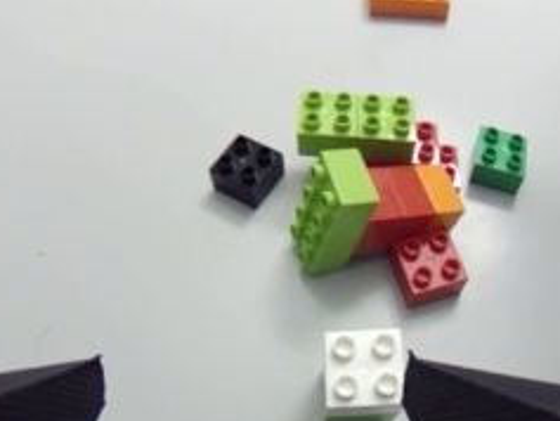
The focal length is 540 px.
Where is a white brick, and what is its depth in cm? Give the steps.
Location: (362, 372)
Endpoints: (365, 329), (365, 417)
Size in pixels = 417 - 329 = 88 px
Real size ~ 3.5 cm
Distance from the camera = focal length * real size / size in pixels = 540 * 3.5 / 88 = 21.5 cm
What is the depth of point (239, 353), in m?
0.27
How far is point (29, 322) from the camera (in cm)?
29.1
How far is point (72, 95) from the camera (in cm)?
38.0
